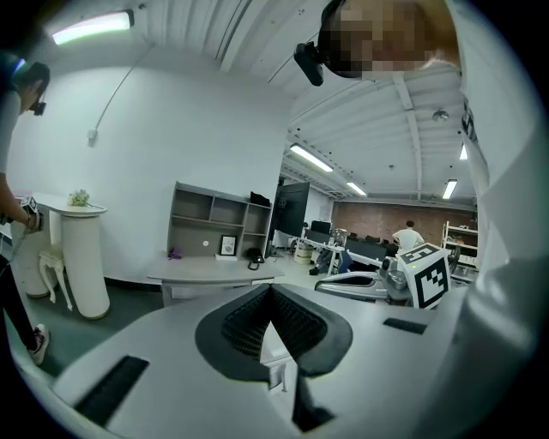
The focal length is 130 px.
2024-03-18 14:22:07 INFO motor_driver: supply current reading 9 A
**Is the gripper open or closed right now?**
The gripper looks open, with its dark jaws spread apart in a V shape.

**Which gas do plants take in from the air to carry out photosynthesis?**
Plants take in carbon dioxide for photosynthesis.

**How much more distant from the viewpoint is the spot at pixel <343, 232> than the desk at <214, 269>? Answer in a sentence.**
My estimate is 193 cm.

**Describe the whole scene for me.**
This is a wide fisheye view of an indoor workspace with white walls, ceiling strip lights and a brick wall at the far end. A desk with a grey shelf unit stands against the wall, and more desks with screens are in the background. People are visible at the left, at the top right and further back in the room.

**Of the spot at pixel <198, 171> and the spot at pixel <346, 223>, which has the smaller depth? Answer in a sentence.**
It looks like the spot at pixel <198, 171> is nearer.

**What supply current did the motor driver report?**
9 A

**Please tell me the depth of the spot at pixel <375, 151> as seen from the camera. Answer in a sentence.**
It's about 208 cm away.

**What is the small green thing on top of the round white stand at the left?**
A small plant

